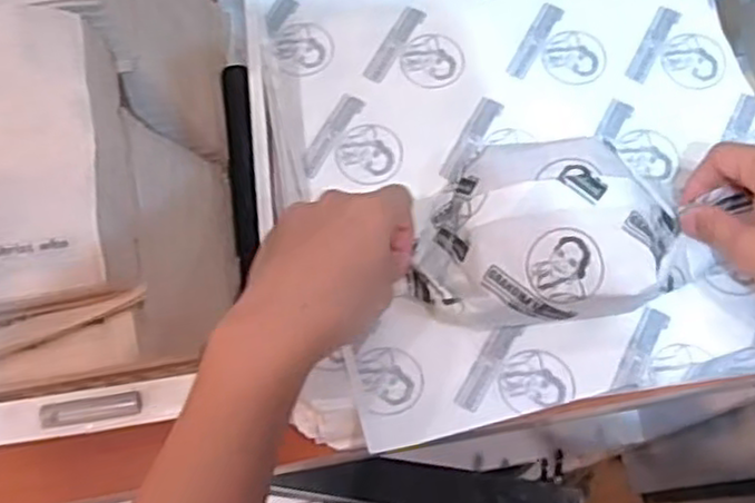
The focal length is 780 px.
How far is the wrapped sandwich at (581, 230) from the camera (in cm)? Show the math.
Edge pixels: (412, 289), (716, 260)
Actual size ≈ 17.4 cm
Apparent size = √((716 − 412)² + (289 − 260)²) = 305 px
Distance = focal length × actual size / apparent size = 780 × 17.4 / 305 = 44.5 cm
